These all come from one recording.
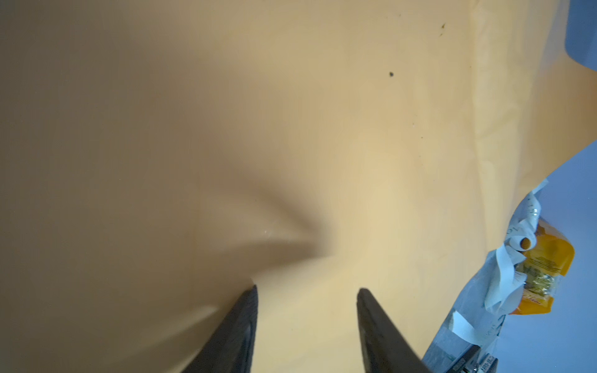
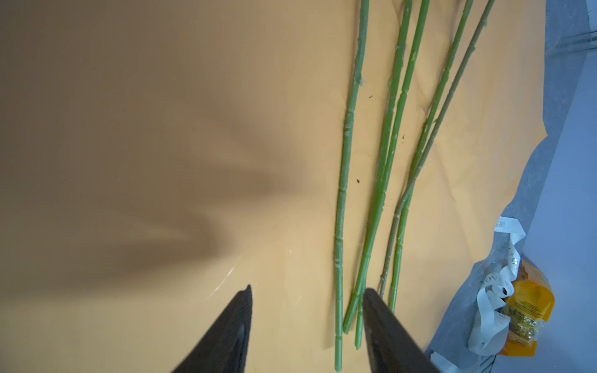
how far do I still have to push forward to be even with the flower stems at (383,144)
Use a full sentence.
Along the gripper's pointing direction, the flower stems at (383,144) lies ahead of the fingertips by 0.096 metres.
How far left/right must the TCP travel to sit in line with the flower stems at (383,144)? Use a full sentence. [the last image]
With respect to the gripper tips, the lateral displacement of the flower stems at (383,144) is 0.065 metres right.
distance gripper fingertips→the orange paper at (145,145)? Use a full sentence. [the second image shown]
The orange paper at (145,145) lies roughly 0.094 metres from the fingertips.
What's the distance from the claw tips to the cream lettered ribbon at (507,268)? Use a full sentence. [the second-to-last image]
The gap between the jaw tips and the cream lettered ribbon at (507,268) is about 0.419 metres.
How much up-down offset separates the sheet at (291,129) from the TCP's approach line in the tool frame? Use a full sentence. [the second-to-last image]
To line the gripper up with the sheet at (291,129) in its own frame, it must move 0.067 metres up.
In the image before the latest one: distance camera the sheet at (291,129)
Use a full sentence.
Along the camera's viewing axis, the sheet at (291,129) is 0.087 metres out.
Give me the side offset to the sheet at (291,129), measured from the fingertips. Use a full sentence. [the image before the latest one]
The lateral shift required before the jaws line up with the sheet at (291,129) is 0.003 metres left.
